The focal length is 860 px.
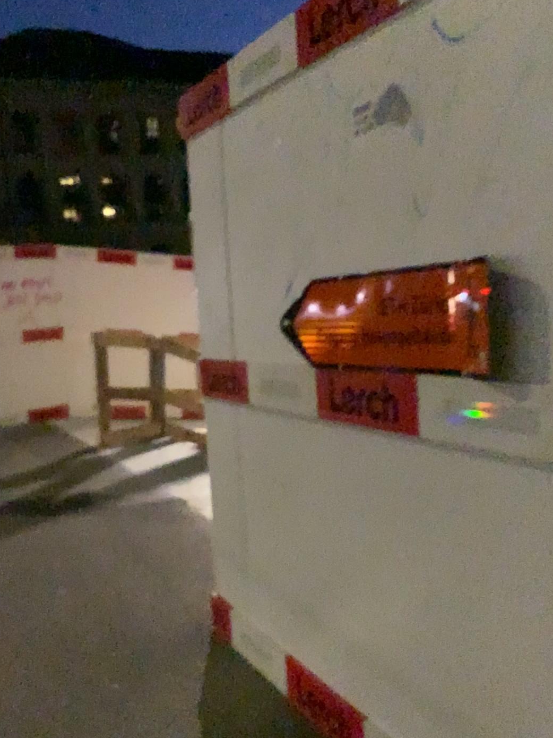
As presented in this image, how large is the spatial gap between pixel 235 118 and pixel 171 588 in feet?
7.18

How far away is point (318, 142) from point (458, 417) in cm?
89

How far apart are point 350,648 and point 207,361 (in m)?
1.31

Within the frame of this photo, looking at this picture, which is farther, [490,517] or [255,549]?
[255,549]

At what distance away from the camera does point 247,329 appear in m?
2.91

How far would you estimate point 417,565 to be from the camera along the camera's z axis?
83.0 inches

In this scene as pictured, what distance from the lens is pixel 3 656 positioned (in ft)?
10.8

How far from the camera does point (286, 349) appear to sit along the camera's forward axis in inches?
106

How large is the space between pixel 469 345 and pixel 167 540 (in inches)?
127

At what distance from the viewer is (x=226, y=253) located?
121 inches

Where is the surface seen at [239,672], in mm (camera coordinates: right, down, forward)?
(-132, 1075, 3009)

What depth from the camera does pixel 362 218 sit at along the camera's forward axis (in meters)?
2.17

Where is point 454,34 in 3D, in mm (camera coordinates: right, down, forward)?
(364, -685, 1790)

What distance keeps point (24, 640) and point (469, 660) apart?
2131 mm

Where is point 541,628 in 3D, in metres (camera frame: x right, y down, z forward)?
(0.53, 0.52, 1.71)

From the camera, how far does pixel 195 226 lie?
3325 millimetres

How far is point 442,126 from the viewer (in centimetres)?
186

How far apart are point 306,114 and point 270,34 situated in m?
0.34

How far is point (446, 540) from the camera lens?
1.99 metres
